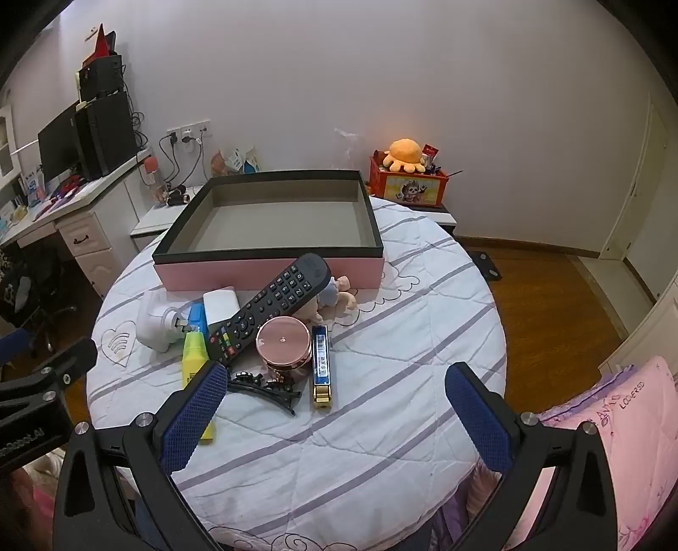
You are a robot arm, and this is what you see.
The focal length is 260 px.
For my depth test, please say which of point (347, 172) and point (421, 171) is the farther object.
point (421, 171)
Tell me: point (393, 377) or point (389, 76), which is nearer the camera?
point (393, 377)
Depth estimate for point (156, 243), please. Use mm.
380mm
Give the 3D distance separating point (307, 86) and point (393, 377). Use mm.
1189mm
Depth of point (240, 299) from the viewer, in mm?
299mm
From this vantage point, how far off is point (307, 86), in mm?
890mm
Work out how far point (389, 76) is from point (347, 172). Use mm.
884mm
